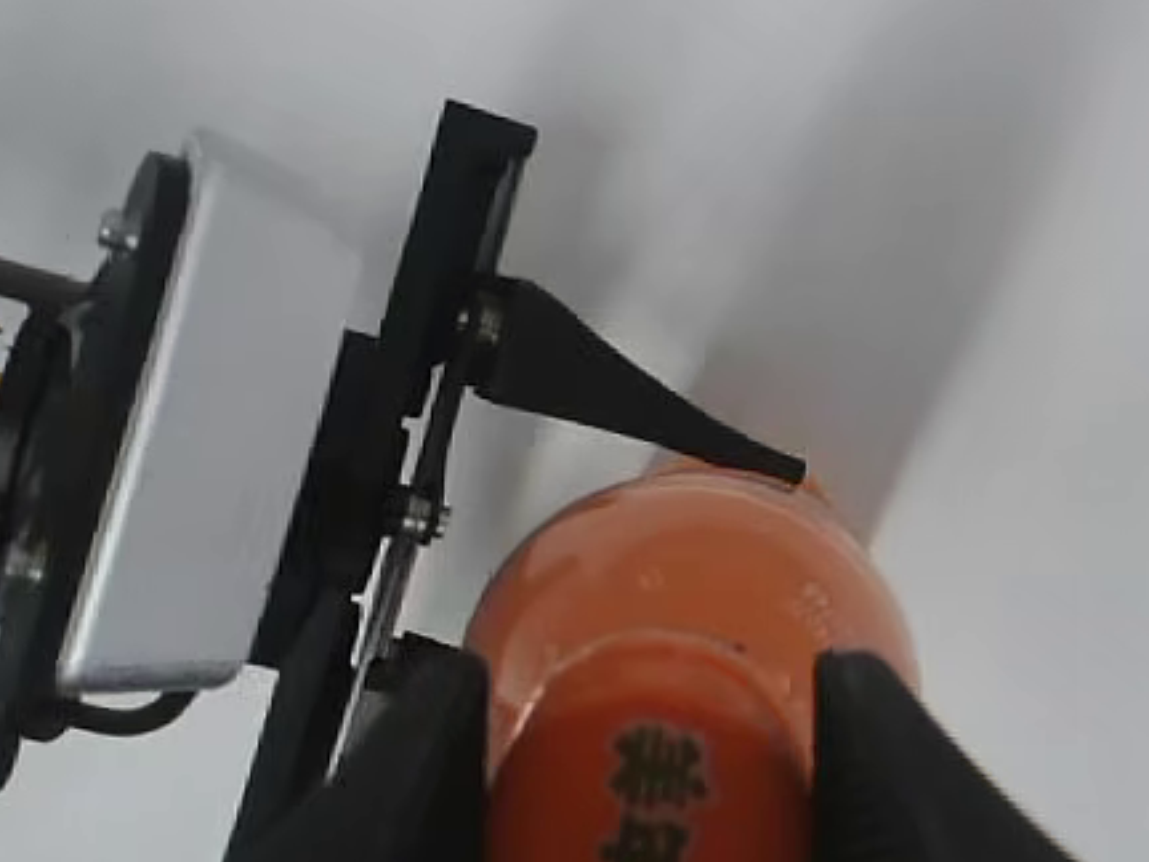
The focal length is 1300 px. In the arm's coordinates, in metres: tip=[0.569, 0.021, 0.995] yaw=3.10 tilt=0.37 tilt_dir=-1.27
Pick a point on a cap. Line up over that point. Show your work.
Cap: pixel (650, 839)
Where the gripper would land: (655, 757)
Gap right in the image ≈ 0.001 m
Gap up in the image ≈ -0.003 m
Image right, in the arm's axes = (cos(yaw), sin(yaw)) = (cos(3.10), sin(3.10)) = (-0.999, 0.042)
Image up, in the arm's axes = (-sin(yaw), cos(yaw)) = (-0.042, -0.999)
Move = gap right · image right + gap up · image up = 0.001 · (-0.999, 0.042) + (-0.003) · (-0.042, -0.999) = (-0.001, 0.003) m
New position = tip + move = (0.569, 0.021) + (-0.001, 0.003) = (0.568, 0.024) m
Length of the move = √((-0.001)² + 0.003²) = 0.003 m
Already lined up (within 0.02 m)? 0.003 < 0.02, so yes
